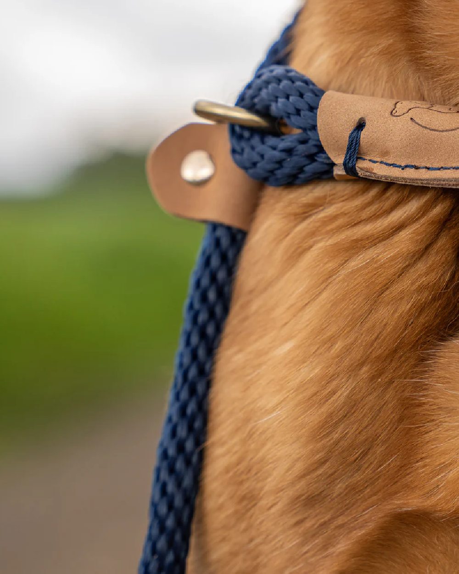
the braided rope lead at (x=286, y=148) broader than 0.06 m
(yes/no)

No

the leather tab at (x=209, y=194) broader than 0.01 m
(yes/no)

Yes

Any idea how wide the silver rivet stud at (x=197, y=167) is?

0.010 m

